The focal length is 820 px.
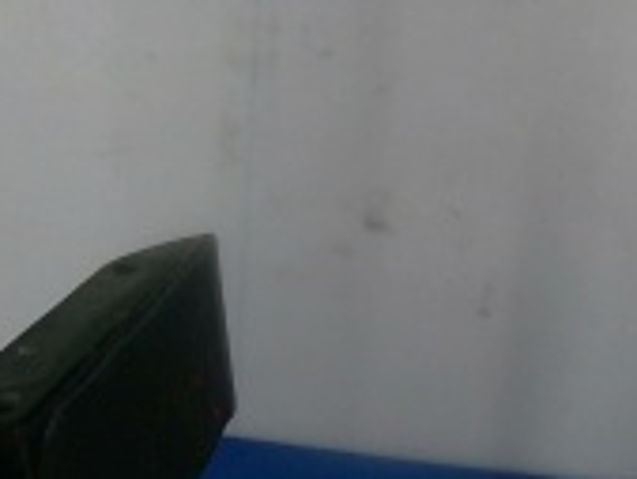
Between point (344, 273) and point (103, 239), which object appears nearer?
point (344, 273)

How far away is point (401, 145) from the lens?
9.48 inches

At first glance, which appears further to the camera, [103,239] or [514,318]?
[103,239]

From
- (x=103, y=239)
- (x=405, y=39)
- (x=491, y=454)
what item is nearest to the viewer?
(x=405, y=39)

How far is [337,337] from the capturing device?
260 mm

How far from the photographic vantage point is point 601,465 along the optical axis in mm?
245

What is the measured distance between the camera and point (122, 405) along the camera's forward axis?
79mm

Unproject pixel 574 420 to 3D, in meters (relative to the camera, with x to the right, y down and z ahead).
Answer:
(0.079, 0.056, 0.244)

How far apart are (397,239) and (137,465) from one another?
0.564ft

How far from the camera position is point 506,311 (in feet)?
0.80

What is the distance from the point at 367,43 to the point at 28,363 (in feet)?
0.59

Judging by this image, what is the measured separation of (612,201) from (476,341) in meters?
0.06

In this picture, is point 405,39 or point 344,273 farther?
point 344,273

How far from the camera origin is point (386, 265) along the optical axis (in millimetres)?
250

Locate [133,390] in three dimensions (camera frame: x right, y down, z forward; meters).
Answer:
(-0.016, 0.014, 0.081)

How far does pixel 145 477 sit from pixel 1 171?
0.22 m

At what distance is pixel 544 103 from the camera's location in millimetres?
226

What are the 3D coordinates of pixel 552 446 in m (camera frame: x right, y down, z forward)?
(0.073, 0.065, 0.248)

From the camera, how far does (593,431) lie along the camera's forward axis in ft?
0.80

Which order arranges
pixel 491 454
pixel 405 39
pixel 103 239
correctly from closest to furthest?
pixel 405 39
pixel 491 454
pixel 103 239

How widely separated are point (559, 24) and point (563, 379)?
106 millimetres

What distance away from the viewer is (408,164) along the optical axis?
241 mm

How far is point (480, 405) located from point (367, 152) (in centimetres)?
8.5
